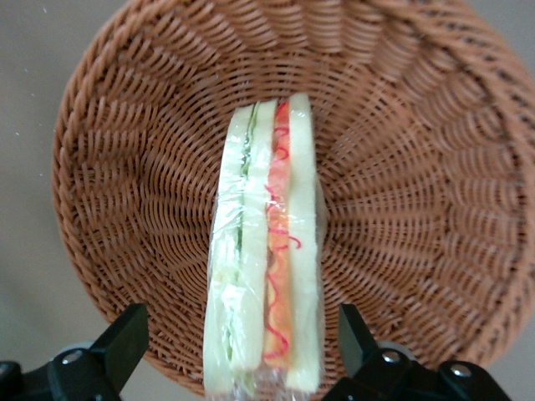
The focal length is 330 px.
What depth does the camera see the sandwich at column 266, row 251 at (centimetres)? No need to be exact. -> 15
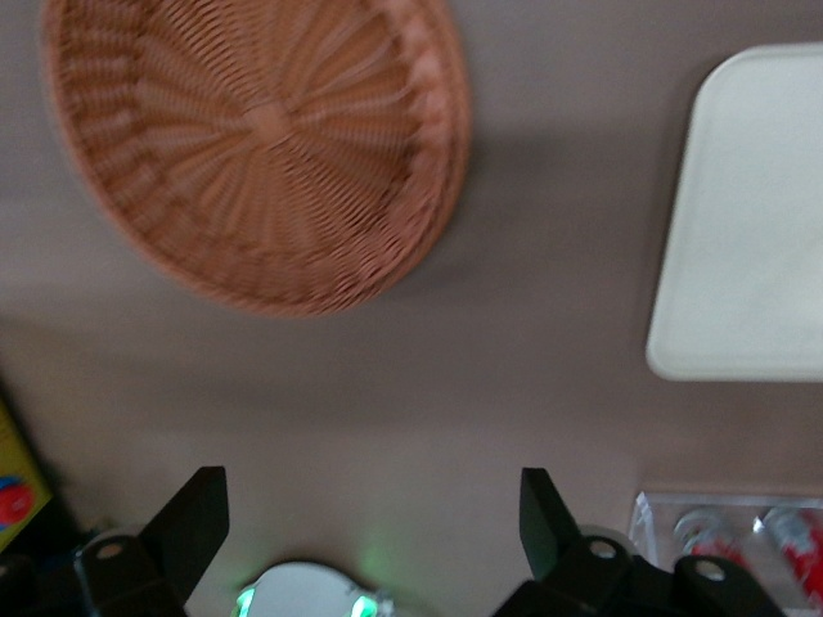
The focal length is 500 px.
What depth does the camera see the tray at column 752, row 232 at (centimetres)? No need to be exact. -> 39
